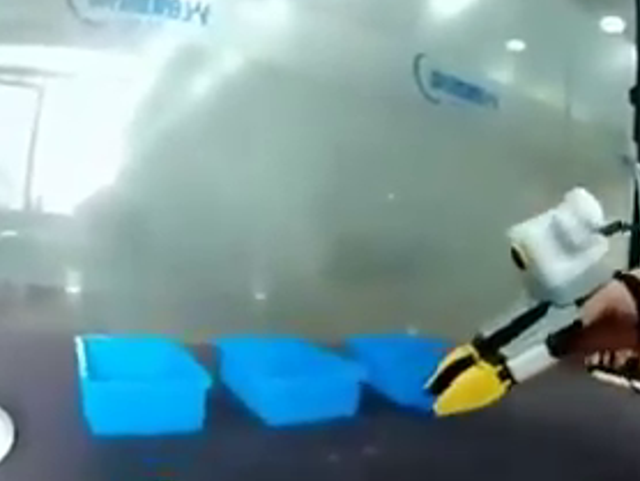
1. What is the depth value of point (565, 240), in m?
0.328 m.
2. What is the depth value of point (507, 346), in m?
0.351 m.
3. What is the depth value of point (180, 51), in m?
0.700 m.
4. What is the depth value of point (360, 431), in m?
0.452 m.
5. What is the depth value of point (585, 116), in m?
1.200 m.
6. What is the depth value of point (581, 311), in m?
0.331 m.
